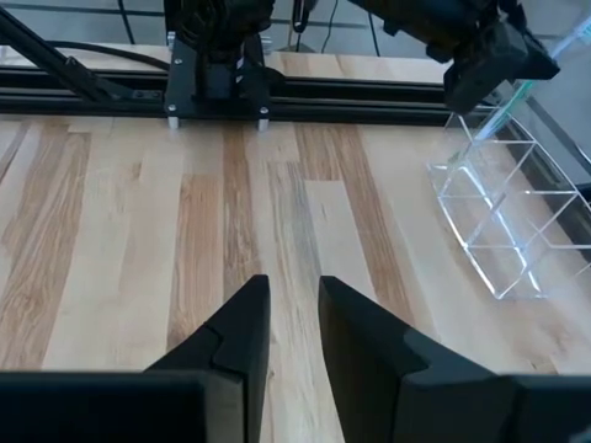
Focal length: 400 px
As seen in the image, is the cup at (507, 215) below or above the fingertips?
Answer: above
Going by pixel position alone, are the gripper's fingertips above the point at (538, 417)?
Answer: yes
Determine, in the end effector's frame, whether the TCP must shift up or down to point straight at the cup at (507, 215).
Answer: down
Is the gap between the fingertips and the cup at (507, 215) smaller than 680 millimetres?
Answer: yes
